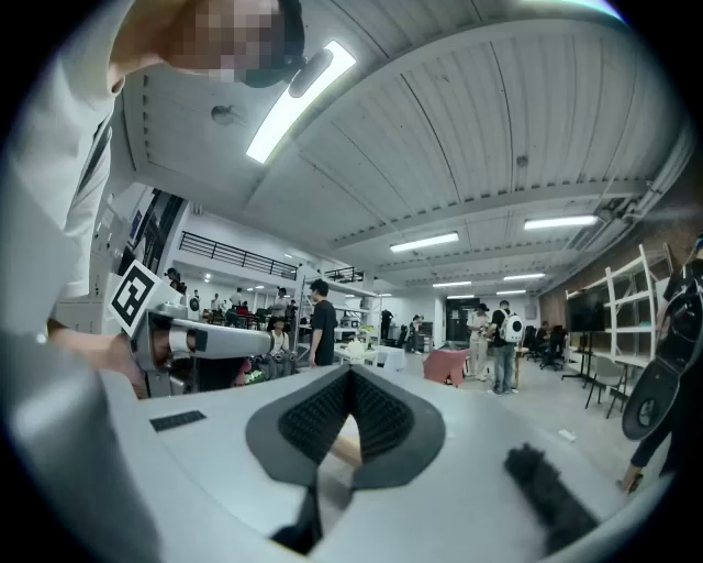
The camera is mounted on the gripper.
Distance, the spot at pixel (467, 194) to the spot at pixel (455, 311)?
A. 1.24 m
B. 2.47 m
C. 4.93 m
=> C
How far off is the spot at pixel (392, 261) from whoever took this picture?
A. 4.67 m
B. 8.56 m
C. 2.55 m
D. 1.39 m
=> A
Is the spot at pixel (455, 311) less than 4 m from the camera?
A. No
B. Yes
=> A
